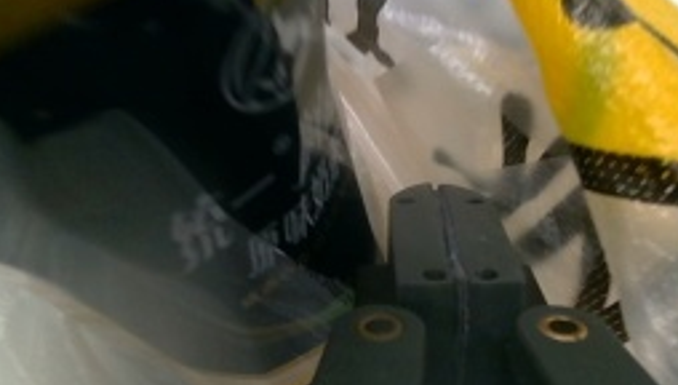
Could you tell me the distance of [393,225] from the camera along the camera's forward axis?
0.315 feet

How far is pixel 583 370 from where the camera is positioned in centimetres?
6.1

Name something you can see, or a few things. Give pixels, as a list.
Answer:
- film (420, 25)

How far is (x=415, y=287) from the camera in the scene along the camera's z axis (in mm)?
80

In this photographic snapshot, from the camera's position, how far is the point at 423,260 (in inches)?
3.35
